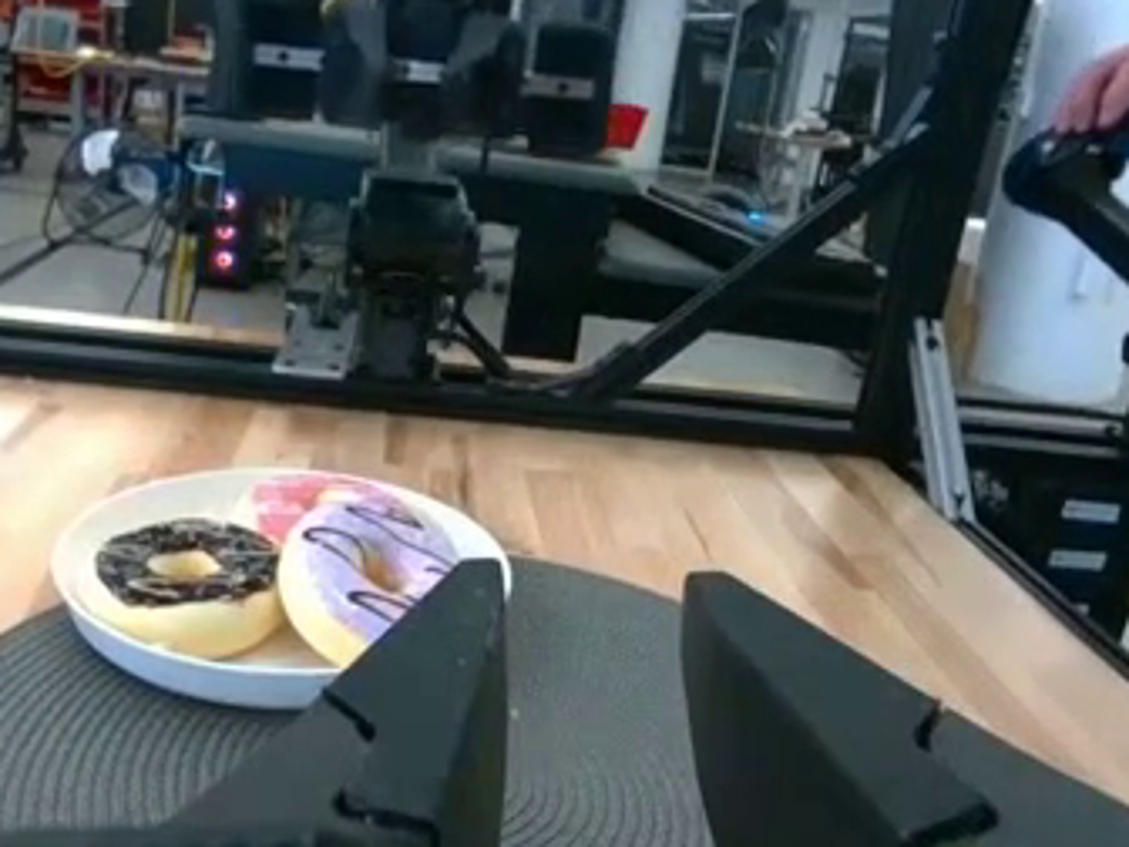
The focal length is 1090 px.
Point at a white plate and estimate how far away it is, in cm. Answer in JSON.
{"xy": [280, 670], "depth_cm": 40.2}
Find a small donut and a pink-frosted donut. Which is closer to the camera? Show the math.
Small donut: at (189, 566), depth ≈ 45.6 cm
Pink-frosted donut: at (287, 495), depth ≈ 52.5 cm
Compare the depths: 45.6 < 52.5
Answer: small donut
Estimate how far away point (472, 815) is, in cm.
7.3
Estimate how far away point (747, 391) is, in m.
0.87
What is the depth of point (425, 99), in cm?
53.9
